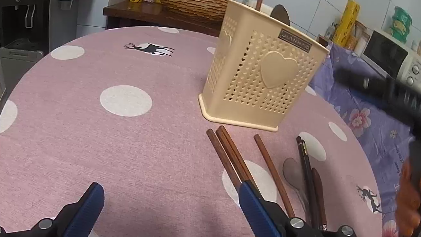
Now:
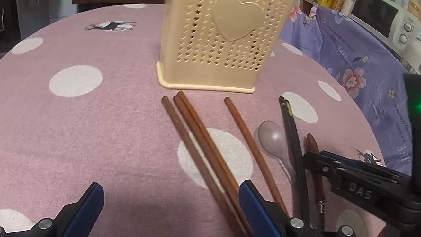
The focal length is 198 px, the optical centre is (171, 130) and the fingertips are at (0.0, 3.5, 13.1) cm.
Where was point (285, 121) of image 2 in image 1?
[301, 159]
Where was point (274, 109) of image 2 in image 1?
[293, 147]
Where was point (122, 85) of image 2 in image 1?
[171, 112]
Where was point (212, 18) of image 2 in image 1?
[259, 68]
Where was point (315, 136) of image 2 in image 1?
[321, 171]
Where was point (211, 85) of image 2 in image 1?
[245, 122]
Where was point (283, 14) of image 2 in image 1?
[313, 69]
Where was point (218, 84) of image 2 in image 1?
[251, 122]
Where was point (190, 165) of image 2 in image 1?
[232, 190]
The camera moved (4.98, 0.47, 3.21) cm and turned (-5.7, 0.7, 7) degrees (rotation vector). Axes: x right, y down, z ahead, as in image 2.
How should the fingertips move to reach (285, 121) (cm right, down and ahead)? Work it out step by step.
In image 1: (301, 159)
Lens distortion: too large to triangulate
Depth by eye ≈ 22.1 cm
Right of the camera ≈ 14.5 cm
Down from the camera ≈ -1.1 cm
From the fingertips = (right, down, depth) − fingertips = (14.5, -1.1, 22.1) − (0.0, 3.5, 13.1) = (14.5, -4.6, 9.0) cm
Is that point where the fingertips would close? no
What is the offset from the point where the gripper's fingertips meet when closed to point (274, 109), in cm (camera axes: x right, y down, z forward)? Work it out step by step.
In image 1: (293, 147)
Lens distortion: too large to triangulate
Depth by eye ≈ 23.8 cm
Right of the camera ≈ 13.8 cm
Down from the camera ≈ -2.8 cm
From the fingertips = (right, down, depth) − fingertips = (13.8, -2.8, 23.8) − (0.0, 3.5, 13.1) = (13.8, -6.3, 10.7) cm
Is that point where the fingertips would close? no
